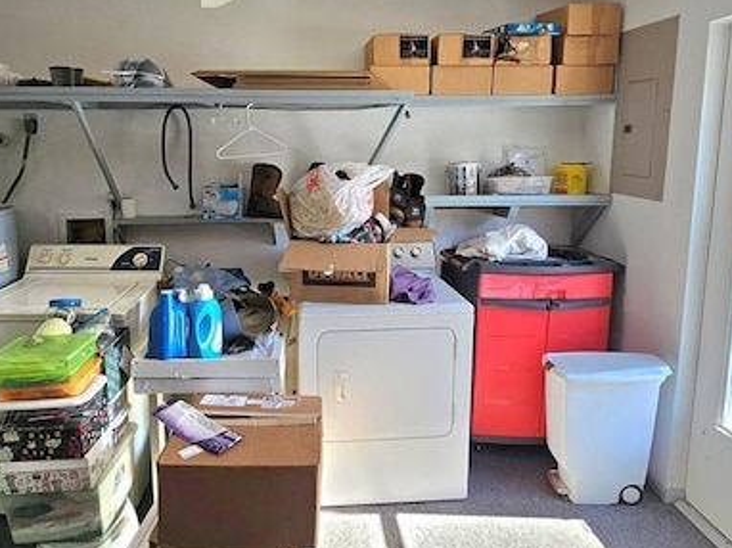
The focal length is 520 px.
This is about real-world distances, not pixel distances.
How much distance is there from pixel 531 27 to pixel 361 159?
1.00m

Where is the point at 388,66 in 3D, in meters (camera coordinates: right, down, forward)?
(0.09, -0.98, 2.36)

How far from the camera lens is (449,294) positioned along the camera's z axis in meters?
2.38

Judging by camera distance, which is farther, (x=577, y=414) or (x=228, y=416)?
(x=577, y=414)

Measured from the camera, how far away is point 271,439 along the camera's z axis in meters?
1.59

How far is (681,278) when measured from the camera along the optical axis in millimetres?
2220

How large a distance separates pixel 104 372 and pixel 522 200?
196cm

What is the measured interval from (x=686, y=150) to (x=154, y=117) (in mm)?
2376

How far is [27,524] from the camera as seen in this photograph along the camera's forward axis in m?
1.73

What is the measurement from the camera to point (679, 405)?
2327 mm

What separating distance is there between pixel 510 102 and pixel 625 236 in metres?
0.83

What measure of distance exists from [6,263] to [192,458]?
1.56m

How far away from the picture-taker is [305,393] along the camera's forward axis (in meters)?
2.17

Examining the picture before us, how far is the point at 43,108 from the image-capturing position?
235cm

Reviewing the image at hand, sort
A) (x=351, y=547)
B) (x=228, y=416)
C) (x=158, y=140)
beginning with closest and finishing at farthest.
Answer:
(x=228, y=416), (x=351, y=547), (x=158, y=140)

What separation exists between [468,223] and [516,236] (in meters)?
0.31

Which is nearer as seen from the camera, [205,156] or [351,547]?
[351,547]

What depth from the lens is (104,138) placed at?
8.21 ft

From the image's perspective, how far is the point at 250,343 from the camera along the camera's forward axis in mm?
1961

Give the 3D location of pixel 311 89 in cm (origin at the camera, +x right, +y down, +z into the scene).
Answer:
(-22, -73, 198)

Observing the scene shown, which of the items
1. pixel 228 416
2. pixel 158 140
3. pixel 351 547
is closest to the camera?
pixel 228 416

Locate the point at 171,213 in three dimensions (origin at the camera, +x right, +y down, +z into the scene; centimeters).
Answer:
(-101, -32, 261)

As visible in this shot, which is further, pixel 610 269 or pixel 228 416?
pixel 610 269
